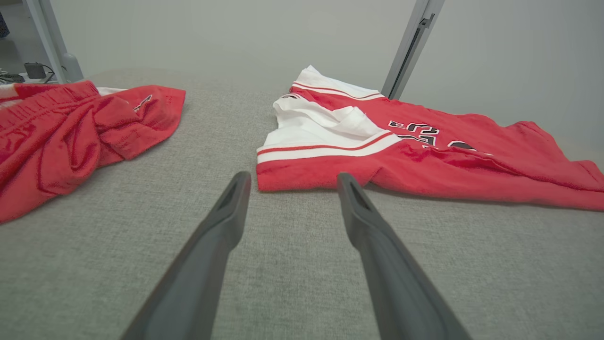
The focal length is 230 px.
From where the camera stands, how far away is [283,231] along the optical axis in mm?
167

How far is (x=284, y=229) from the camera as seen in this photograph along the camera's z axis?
169mm

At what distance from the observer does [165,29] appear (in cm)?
63.6

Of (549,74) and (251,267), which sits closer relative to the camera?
(251,267)

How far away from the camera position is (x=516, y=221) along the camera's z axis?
20.8cm

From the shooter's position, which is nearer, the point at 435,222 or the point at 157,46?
the point at 435,222

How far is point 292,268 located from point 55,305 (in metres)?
0.131

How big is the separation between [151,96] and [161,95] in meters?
0.017

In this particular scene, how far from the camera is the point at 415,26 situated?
1.999 ft

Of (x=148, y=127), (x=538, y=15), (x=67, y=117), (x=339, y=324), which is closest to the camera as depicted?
(x=339, y=324)

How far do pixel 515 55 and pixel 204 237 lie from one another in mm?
903

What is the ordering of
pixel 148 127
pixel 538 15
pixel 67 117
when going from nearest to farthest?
pixel 67 117 → pixel 148 127 → pixel 538 15

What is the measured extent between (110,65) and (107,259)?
841mm

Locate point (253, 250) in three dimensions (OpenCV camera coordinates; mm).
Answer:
(-32, 59, 154)

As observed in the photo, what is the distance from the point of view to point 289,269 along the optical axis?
0.148 m

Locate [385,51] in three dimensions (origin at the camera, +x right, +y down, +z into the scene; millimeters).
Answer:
(232, -310, 647)

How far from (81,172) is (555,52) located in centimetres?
102.6

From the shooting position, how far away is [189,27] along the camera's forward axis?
0.630m

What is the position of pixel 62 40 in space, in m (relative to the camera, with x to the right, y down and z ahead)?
(-0.738, -0.373, 0.669)

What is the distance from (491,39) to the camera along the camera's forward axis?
61.4cm

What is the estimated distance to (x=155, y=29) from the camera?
0.636m

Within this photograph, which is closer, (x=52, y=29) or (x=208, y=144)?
(x=208, y=144)

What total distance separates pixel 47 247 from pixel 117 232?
39mm
